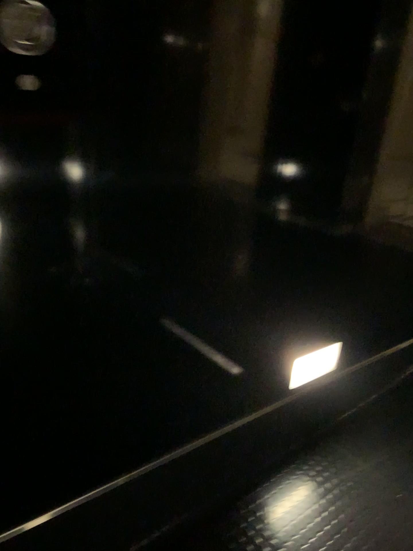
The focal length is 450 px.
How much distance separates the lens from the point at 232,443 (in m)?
1.44

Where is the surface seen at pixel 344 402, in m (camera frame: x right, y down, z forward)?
(0.58, 0.55, 1.89)

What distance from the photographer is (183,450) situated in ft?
4.20

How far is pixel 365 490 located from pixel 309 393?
1.17 ft

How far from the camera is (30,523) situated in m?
1.00

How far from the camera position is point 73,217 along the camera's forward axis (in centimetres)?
82

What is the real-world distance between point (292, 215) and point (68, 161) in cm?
67

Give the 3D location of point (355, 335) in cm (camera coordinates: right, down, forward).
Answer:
(58, 26, 177)

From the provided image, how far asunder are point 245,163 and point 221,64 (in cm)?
22

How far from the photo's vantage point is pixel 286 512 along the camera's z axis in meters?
1.40

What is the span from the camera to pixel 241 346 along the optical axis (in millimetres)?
1301

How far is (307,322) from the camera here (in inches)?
59.1

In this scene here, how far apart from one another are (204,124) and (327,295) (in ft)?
2.64

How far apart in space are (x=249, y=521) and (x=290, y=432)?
0.39m

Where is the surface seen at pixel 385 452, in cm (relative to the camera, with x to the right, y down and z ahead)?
(66, 68, 168)

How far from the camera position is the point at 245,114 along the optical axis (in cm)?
100

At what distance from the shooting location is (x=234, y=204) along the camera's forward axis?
3.55ft
